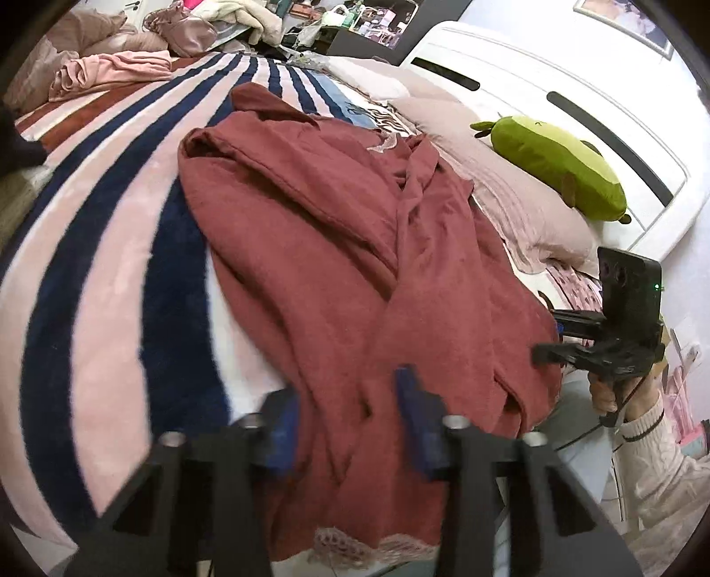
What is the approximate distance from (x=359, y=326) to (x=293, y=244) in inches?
2.29

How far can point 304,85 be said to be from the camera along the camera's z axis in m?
0.551

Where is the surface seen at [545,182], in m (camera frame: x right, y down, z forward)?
(0.407, -0.252, 0.436)

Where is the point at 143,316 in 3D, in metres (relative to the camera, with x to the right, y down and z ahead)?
(-0.092, 0.007, 0.092)

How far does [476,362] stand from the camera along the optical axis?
0.135m

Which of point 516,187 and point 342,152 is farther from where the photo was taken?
point 516,187

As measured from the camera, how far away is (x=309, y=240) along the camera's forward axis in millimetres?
153

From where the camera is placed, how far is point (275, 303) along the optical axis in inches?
4.66

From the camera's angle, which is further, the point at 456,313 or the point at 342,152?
the point at 342,152

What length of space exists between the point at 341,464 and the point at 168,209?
16.6 centimetres

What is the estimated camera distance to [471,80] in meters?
0.766

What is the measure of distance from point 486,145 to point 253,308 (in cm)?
64.2

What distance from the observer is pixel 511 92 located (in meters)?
0.646

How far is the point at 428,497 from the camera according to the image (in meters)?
0.092

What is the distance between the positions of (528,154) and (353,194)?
1.633 ft

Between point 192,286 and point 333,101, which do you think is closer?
point 192,286

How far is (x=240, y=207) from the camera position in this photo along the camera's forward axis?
0.473 feet

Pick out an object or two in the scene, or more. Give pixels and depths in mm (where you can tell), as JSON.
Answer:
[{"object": "bed", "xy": [111, 266]}, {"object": "red dress", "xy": [355, 249], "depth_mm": 159}, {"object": "lacy hem", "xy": [355, 548]}]
